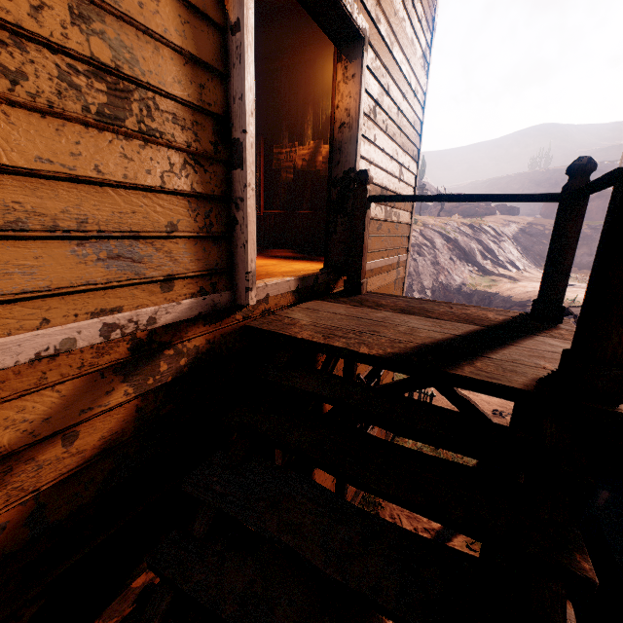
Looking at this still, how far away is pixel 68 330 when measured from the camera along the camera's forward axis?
4.09 ft

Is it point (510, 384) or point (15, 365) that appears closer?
point (15, 365)

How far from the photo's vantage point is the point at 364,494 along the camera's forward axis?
6652 mm

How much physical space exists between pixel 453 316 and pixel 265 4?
19.4 feet

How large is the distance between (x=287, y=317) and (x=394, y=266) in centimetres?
364

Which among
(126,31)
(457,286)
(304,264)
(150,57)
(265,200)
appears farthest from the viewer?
(457,286)

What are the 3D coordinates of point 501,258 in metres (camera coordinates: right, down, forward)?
(17.01, -4.74, 27.84)

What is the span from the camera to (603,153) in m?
73.4

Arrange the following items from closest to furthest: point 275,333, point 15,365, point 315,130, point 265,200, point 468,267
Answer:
point 15,365 → point 275,333 → point 315,130 → point 265,200 → point 468,267

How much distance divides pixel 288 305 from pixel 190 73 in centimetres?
163

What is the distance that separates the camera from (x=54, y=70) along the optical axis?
1.10m

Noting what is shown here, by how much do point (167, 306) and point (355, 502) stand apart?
5.13 metres

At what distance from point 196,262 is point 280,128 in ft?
20.8

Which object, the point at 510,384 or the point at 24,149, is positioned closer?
the point at 24,149

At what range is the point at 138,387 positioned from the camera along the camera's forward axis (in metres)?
1.56

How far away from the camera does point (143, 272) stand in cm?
149

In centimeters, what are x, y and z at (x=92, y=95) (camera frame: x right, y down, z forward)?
(-84, -83, 120)

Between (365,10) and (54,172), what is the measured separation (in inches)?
134

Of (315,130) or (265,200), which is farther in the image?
(265,200)

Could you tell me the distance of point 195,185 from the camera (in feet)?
5.44

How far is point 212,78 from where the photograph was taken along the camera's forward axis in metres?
1.66

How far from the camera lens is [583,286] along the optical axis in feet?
74.8

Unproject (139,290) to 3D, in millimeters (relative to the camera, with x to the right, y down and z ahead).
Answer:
(-826, -101, 1497)
